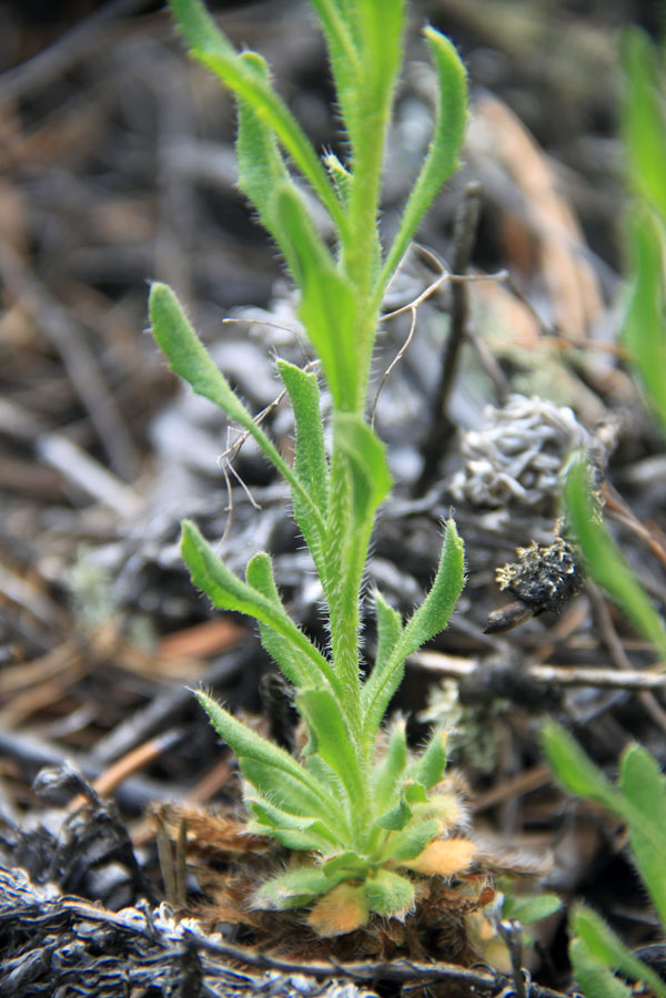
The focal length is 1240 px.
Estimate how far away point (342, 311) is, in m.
0.117
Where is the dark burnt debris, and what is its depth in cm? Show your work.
Pixel: (537, 582)
Edge pixels: (485, 630), (576, 548)
Size in pixels = √((576 − 485)² + (630 − 548)²) = 122 px
True size ≈ 1.4 cm
Depth = focal length × true size ÷ size in pixels = 1240 × 1.4 ÷ 122 = 14.2 cm
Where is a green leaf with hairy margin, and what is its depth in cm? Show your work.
Pixel: (437, 146)
Edge pixels: (382, 293), (453, 47)
Size in pixels = √((453 − 382)² + (293 − 47)²) = 256 px
True size ≈ 2.7 cm
Depth = focal length × true size ÷ size in pixels = 1240 × 2.7 ÷ 256 = 13.1 cm
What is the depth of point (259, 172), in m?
0.135
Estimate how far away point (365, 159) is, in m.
0.129
